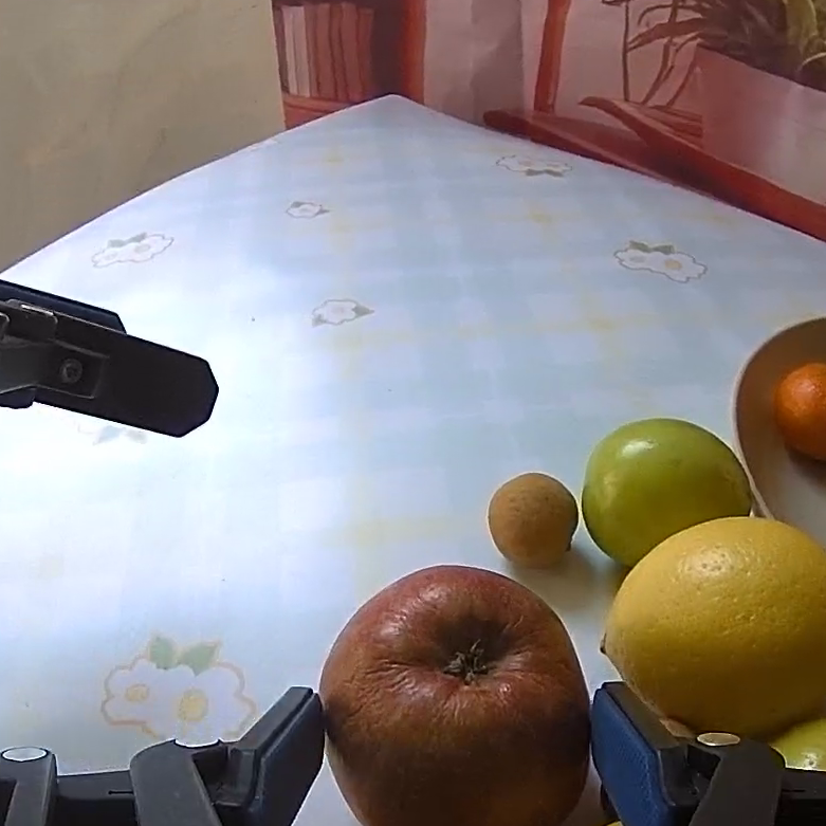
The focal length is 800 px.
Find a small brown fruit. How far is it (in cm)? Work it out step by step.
Location: (532, 519)
Edge pixels: (533, 473), (533, 568)
Size in the image = 568 − 473 = 95 px
Physical size ≈ 2.8 cm
Distance = focal length × physical size / size in the image = 800 × 2.8 / 95 = 23.6 cm
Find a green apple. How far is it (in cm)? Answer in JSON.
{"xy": [659, 472], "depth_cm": 21.3}
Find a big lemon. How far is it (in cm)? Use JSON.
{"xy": [736, 623], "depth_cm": 16.9}
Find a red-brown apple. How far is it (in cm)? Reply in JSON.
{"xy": [456, 715], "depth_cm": 12.6}
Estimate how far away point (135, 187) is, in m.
0.928
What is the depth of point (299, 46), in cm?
67.3
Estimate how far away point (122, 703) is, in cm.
20.6
